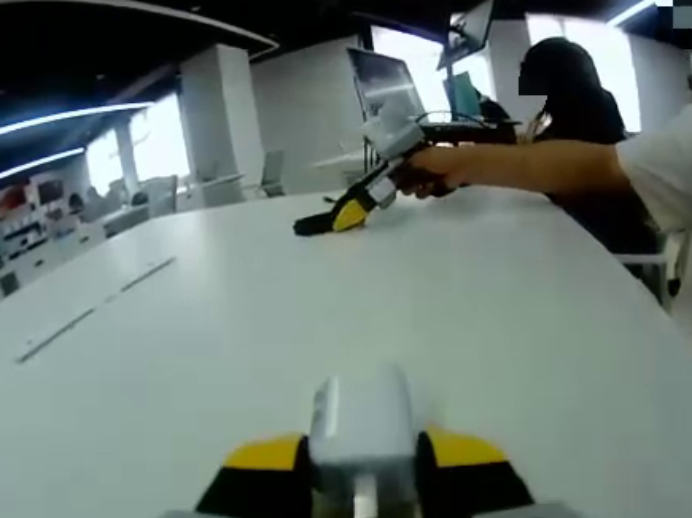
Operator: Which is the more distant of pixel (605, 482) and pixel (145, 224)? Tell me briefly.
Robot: Probably pixel (145, 224).
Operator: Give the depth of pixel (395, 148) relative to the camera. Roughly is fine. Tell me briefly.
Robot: 438 millimetres, roughly.
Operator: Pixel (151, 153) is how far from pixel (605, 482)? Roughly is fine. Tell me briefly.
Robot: Straight line: 6767 millimetres.
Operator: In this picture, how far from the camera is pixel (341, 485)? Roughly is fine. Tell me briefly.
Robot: About 86 millimetres.
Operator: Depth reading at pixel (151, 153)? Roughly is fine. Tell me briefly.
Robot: That's 5314 millimetres.
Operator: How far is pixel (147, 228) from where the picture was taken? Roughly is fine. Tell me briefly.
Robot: Roughly 878 millimetres.
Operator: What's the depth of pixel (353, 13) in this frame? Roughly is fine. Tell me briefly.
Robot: Pixel (353, 13) sits about 730 millimetres away.
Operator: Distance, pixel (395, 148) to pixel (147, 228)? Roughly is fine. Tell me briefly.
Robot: roughly 796 millimetres
